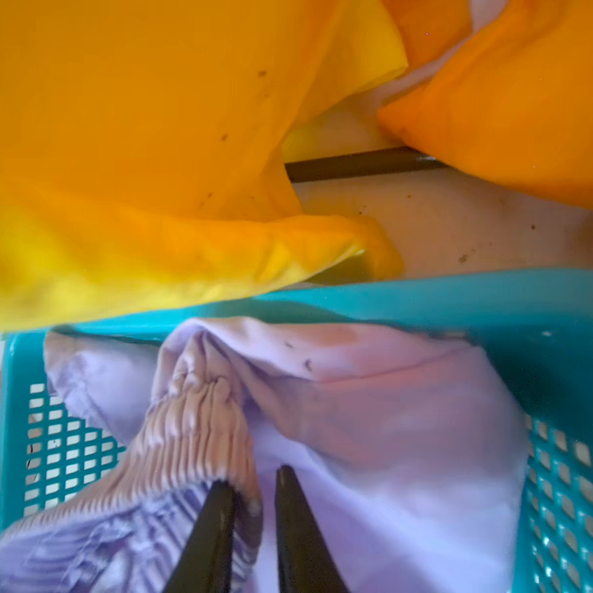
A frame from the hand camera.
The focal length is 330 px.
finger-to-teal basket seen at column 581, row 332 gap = 9.4 cm
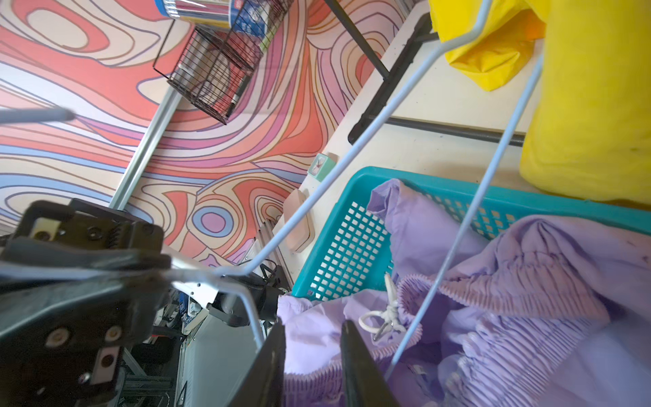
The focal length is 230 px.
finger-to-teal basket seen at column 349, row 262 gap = 26.2 cm
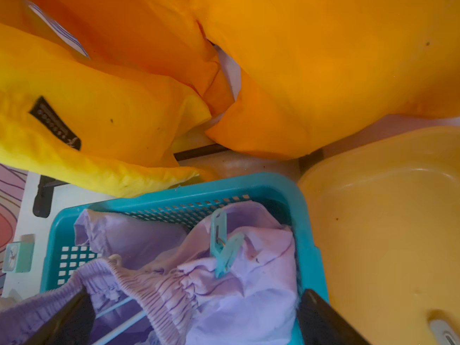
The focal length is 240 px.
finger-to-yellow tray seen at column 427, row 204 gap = 26.6 cm
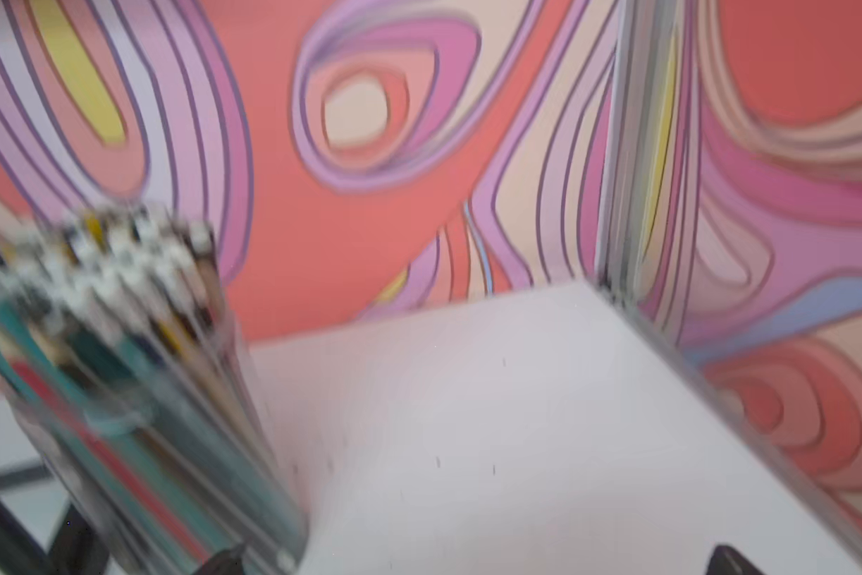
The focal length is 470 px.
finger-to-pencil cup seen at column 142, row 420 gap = 15.5 cm
